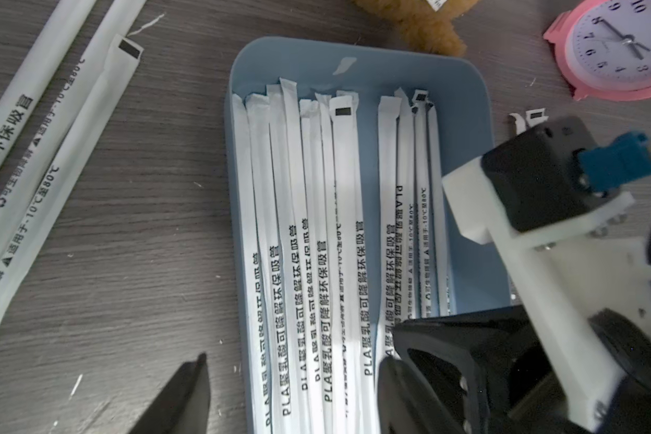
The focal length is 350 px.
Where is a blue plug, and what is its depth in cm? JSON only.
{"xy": [613, 158], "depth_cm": 11.3}
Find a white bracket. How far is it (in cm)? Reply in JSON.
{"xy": [537, 273], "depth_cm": 12.3}
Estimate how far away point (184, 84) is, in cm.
19.9
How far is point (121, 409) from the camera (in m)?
0.173
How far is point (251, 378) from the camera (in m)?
0.187
